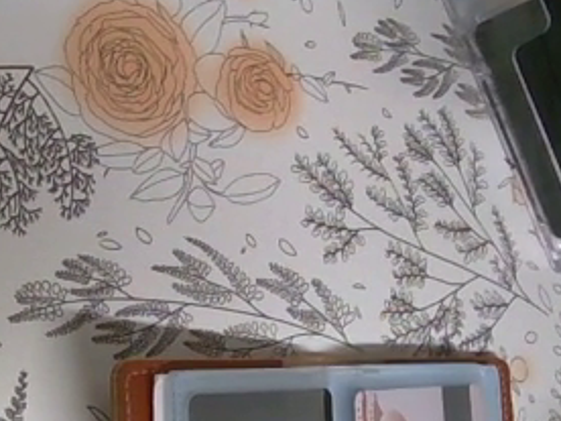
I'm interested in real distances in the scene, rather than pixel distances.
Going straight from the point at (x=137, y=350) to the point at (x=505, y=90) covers 17.3cm.
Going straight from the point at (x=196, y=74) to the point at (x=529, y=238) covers 14.8cm.
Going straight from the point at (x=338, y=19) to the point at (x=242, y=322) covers 10.8cm.
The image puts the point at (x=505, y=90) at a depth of 30.2cm.
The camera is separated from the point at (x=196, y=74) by 22.9cm.
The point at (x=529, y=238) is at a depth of 30.7cm.
